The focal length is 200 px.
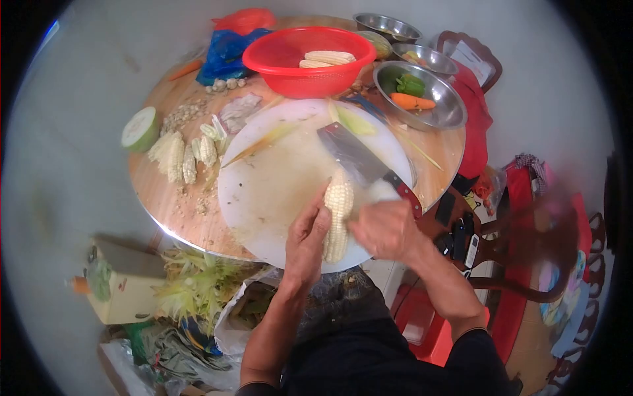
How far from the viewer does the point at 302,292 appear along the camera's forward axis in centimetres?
28.5

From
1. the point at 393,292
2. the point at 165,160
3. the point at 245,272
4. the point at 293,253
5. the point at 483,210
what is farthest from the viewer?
the point at 483,210

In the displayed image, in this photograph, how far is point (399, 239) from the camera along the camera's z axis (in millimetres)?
241

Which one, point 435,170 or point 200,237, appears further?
point 435,170

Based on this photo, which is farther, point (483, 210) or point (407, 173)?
point (483, 210)

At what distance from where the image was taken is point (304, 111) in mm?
477

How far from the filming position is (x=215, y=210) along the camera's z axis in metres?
0.421

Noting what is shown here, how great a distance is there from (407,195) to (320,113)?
0.929 ft

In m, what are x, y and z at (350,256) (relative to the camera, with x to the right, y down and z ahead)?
(0.071, 0.095, 0.343)

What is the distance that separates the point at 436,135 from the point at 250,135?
1.657ft

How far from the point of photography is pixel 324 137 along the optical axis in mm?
444

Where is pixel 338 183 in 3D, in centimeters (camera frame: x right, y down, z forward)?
(3.9, -2.5, 26.9)

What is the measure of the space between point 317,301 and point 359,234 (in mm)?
262

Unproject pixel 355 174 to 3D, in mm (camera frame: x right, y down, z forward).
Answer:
(95, -56, 408)

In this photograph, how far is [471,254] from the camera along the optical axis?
2.123 feet

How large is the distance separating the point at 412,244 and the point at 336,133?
294 millimetres

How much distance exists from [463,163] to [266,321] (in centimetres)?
111.0

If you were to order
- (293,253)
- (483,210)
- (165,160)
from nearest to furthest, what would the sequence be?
(293,253) < (165,160) < (483,210)

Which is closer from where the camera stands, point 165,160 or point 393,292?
point 165,160

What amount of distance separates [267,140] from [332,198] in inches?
9.77

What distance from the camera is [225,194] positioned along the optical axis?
15.84 inches

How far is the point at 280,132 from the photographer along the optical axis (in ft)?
1.476

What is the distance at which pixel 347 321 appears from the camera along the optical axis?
0.401 m
